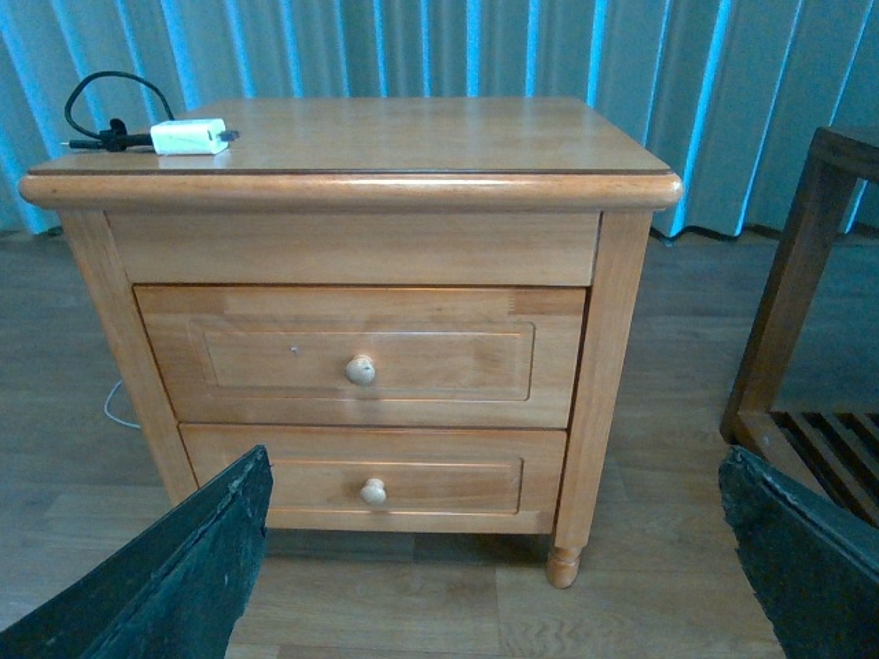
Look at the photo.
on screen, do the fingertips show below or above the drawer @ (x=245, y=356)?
below
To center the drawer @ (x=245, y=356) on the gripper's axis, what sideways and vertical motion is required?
180mm to the left; 184mm down
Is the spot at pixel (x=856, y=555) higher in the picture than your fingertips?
no
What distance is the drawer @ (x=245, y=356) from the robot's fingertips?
about 416mm
